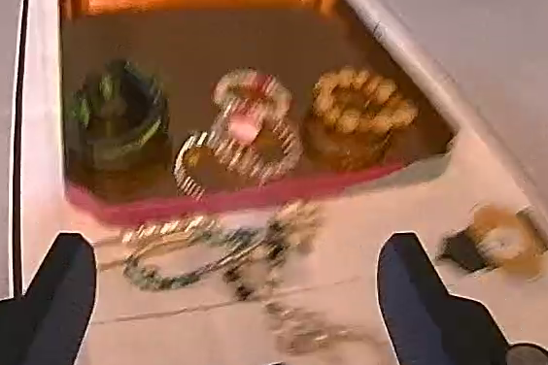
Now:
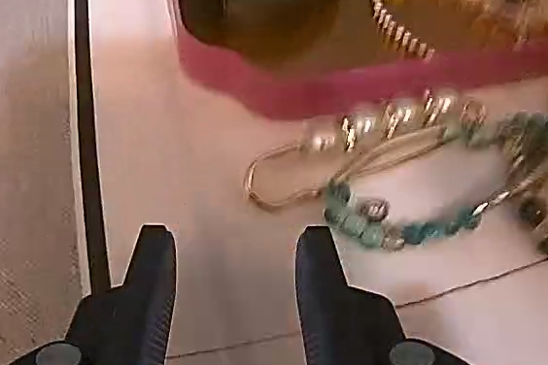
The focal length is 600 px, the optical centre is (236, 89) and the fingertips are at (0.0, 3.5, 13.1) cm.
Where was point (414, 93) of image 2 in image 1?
[181, 215]
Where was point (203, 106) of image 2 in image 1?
[76, 216]
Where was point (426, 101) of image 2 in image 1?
[186, 220]
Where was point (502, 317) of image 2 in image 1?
[206, 327]
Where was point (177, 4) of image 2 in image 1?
[64, 166]
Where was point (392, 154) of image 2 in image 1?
[165, 245]
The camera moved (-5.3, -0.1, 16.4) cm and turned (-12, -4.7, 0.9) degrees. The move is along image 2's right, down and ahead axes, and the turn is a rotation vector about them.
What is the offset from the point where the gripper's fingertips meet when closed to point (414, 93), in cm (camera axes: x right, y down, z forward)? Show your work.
Match in image 1: (181, 215)
Lens distortion: small
Without the rotation = (181, 215) rotated by (12, 4.7, -0.9) degrees = (232, 88)
Shift in x = 232 - 414 = -182 px
Pixels from centre = 232 - 236 = -4 px
Depth = (focal length * move right - pixels from centre * move ahead) / shift = (600 * (-5.3) - (-4) * 16.4) / (-182) = (-3180 - (-65.6)) / (-182) = -3114.4 / (-182) = 17.1 cm
Right of the camera = (x - centre x) * depth / focal length = (414 - 236) * 17.1 / 600 = 5.1 cm
Down from the camera = (y - centre y) * depth / focal length = (93 - 89) * 17.1 / 600 = 0.1 cm
From the fingertips = (right, down, depth) - fingertips = (5.1, 0.1, 17.1) - (0.0, 3.5, 13.1) = (5.1, -3.4, 4.0) cm
Would closing now pinch that exact spot? no
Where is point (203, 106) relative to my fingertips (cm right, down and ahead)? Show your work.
Match in image 1: (76, 216)
Lens distortion: too large to triangulate
Depth by eye ≈ 16.8 cm
Right of the camera = (x - centre x) * depth / focal length = (203 - 236) * 16.8 / 600 = -0.9 cm
Down from the camera = (y - centre y) * depth / focal length = (106 - 89) * 16.8 / 600 = 0.5 cm
From the fingertips = (right, down, depth) - fingertips = (-0.9, 0.5, 16.8) - (0.0, 3.5, 13.1) = (-0.9, -3.0, 3.7) cm
Would closing now pinch that exact spot? no
